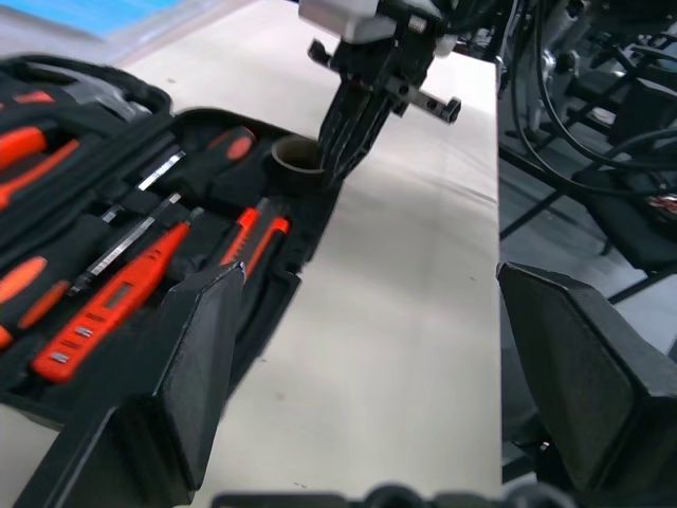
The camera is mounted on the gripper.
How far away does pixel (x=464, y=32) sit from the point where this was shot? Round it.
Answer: It's roughly 0.24 m from the lens.
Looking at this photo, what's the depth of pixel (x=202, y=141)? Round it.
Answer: Roughly 0.31 m.
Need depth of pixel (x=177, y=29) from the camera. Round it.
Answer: The depth is 0.48 m.
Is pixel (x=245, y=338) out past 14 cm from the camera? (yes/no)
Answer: Yes.
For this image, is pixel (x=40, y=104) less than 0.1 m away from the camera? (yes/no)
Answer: No.
